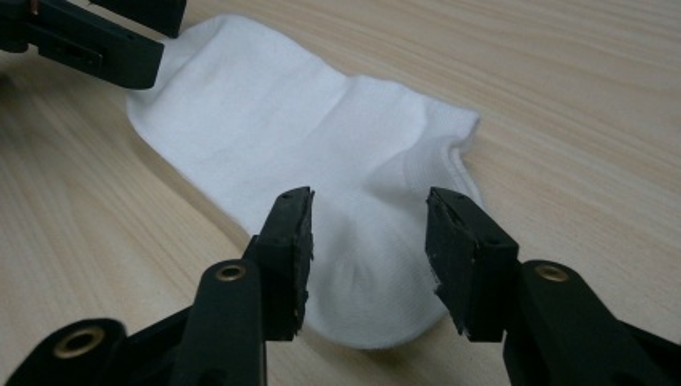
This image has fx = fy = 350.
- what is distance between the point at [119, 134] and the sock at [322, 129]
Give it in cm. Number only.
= 10.5
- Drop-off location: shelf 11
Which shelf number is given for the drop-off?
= The drop-off is shelf 11.
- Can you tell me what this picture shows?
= A white sock lies flat on a pale wood-grain surface, with black gripper jaws in front of it and part of another black device at the upper left.
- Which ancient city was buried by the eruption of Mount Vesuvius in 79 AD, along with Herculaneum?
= Pompeii was buried by that eruption along with Herculaneum.
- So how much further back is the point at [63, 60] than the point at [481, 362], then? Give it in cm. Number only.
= 3.6
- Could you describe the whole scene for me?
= The view looks down past two black gripper jaws at a white sock lying on a light wood-grain surface. Another black mechanical part reaches in from the upper left, close to one end of the sock. Nothing else is lying on the surface in view.
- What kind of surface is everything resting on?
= A light wood-grain surface
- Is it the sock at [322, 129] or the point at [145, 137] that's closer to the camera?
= sock at [322, 129]
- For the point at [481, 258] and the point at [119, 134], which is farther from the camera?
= point at [119, 134]
